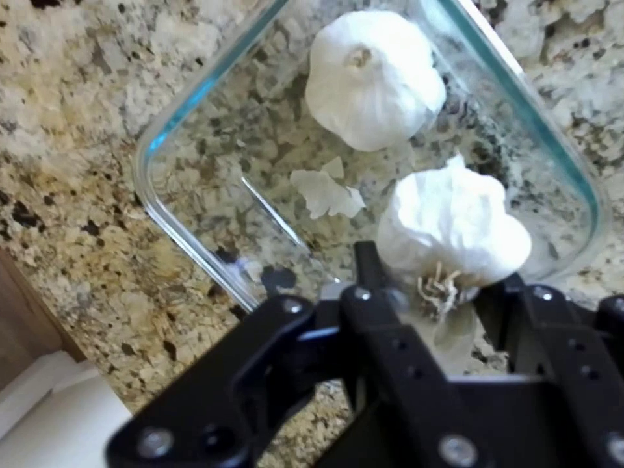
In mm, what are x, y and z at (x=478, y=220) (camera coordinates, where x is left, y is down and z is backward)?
(-49, -4, -137)

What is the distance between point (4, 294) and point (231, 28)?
1890 millimetres

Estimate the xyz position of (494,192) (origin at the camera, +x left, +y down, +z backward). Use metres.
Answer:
(-0.056, -0.013, -0.143)

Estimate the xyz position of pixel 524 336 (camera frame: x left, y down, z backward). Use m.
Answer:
(-0.052, 0.025, -0.114)

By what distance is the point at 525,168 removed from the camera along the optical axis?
0.796 ft

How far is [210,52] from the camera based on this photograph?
0.259 m

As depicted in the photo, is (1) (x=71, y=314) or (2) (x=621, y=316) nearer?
(2) (x=621, y=316)

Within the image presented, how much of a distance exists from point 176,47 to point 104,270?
16.3cm

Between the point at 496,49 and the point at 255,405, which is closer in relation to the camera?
the point at 255,405

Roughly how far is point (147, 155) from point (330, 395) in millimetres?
207

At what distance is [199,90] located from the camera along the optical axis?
0.204 meters

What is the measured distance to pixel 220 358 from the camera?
10.1 centimetres

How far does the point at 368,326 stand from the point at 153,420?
1.84 inches

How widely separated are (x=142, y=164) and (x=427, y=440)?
0.195m

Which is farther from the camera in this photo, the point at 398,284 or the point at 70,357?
the point at 70,357

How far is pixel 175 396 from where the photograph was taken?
0.091 metres

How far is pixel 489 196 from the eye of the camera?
14.1 centimetres

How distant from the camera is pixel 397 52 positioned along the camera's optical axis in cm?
19.5

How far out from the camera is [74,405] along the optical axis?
1567 millimetres

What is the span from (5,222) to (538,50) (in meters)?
0.349

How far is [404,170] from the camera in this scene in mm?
257

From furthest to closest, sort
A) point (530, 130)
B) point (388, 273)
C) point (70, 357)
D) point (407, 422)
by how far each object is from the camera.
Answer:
point (70, 357) > point (530, 130) > point (388, 273) > point (407, 422)

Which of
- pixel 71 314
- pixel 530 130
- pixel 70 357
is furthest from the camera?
pixel 70 357
